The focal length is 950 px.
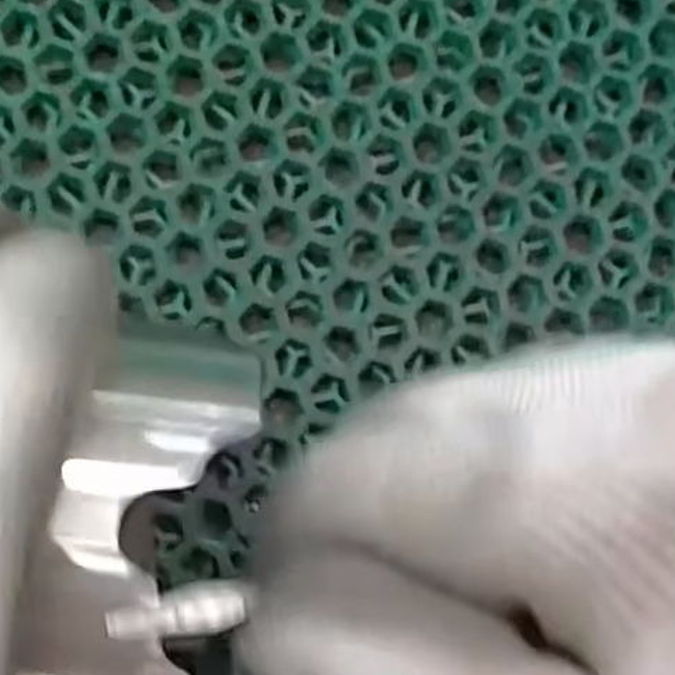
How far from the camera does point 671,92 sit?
0.27m

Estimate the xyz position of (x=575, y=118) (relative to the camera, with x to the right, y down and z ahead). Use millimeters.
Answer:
(57, -52, 260)

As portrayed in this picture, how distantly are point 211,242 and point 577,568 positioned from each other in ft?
0.44

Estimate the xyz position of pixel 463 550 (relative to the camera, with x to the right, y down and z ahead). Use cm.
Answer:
(1.6, 2.8, 12.6)

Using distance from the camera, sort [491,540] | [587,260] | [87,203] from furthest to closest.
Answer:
[587,260] → [87,203] → [491,540]

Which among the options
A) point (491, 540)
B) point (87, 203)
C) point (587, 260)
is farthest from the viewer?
point (587, 260)

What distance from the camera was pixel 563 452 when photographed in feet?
0.42

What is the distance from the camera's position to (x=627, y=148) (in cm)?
25.9

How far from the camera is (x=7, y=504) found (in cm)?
10.1

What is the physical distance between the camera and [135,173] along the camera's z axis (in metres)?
0.23

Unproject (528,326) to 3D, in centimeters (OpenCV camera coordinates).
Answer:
(4.5, -0.1, 24.5)

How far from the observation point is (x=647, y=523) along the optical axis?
0.404 ft

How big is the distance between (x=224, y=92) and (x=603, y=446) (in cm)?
14.8

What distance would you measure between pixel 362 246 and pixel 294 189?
0.86 inches

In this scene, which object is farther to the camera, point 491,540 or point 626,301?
point 626,301

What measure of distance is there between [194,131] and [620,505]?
15.2 centimetres

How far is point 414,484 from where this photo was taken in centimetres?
12.9

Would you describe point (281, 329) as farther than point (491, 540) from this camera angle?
Yes

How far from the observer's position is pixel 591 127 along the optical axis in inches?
10.16

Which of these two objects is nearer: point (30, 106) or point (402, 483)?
point (402, 483)

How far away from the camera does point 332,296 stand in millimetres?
236

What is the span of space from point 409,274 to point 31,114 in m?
0.10
